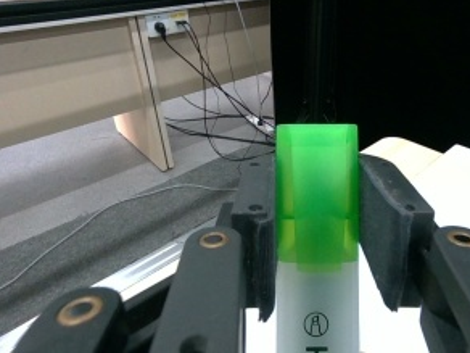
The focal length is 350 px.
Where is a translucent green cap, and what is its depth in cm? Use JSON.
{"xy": [317, 147], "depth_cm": 9.4}
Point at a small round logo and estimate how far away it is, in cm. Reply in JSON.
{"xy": [314, 324], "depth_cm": 9.2}
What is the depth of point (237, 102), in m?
2.054
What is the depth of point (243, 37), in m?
1.689
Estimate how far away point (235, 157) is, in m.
1.799
